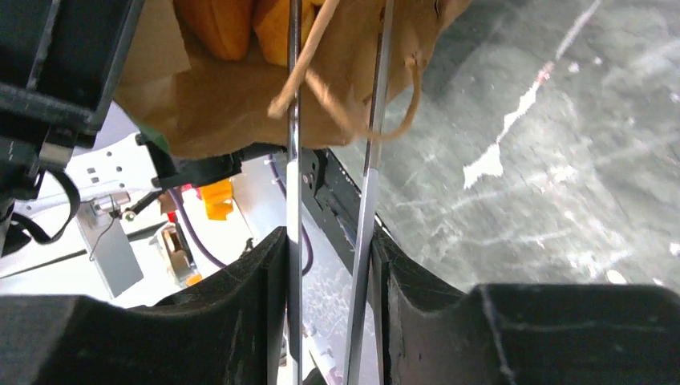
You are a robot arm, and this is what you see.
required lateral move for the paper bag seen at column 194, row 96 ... Left
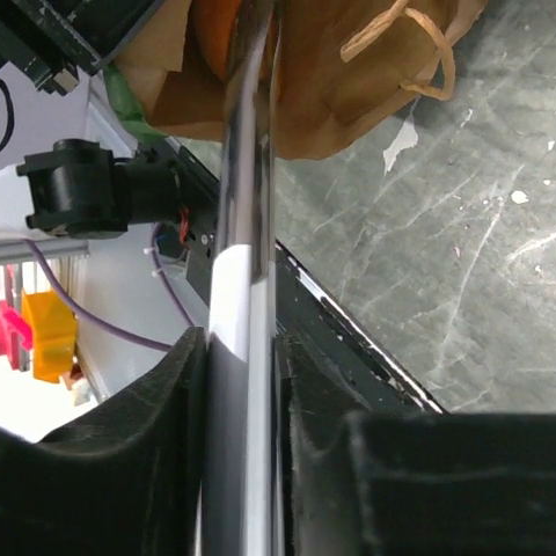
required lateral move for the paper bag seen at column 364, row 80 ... Right
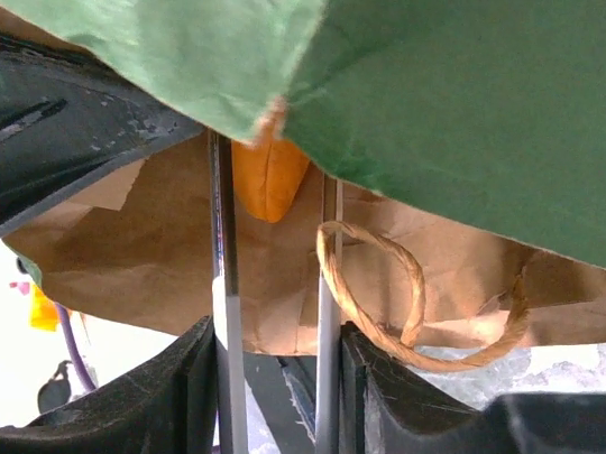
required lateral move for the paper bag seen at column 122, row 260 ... Left
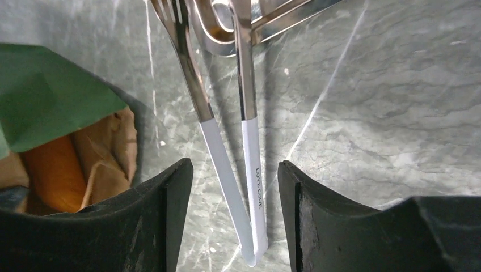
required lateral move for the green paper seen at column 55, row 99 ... Left
